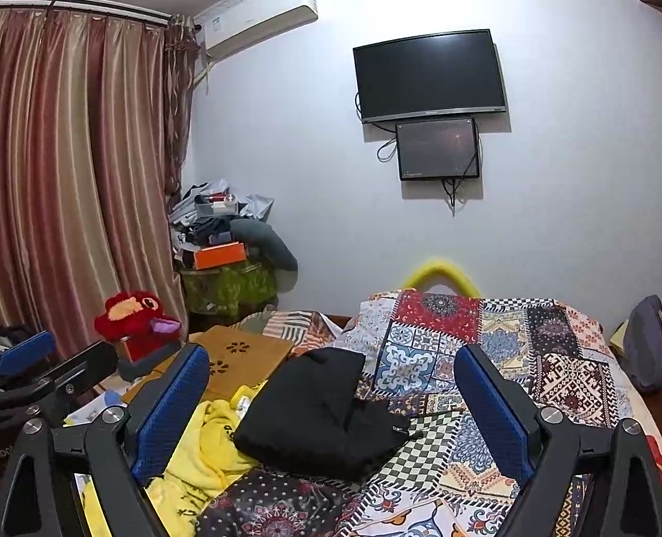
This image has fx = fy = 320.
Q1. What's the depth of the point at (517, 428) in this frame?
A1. 7.7 cm

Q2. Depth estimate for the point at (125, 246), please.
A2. 155.5 cm

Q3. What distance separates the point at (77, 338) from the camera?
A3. 125.4 cm

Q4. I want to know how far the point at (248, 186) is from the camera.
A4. 197.7 cm

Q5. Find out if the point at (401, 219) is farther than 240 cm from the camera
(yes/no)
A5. No

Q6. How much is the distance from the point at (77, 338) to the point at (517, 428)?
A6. 183.5 cm

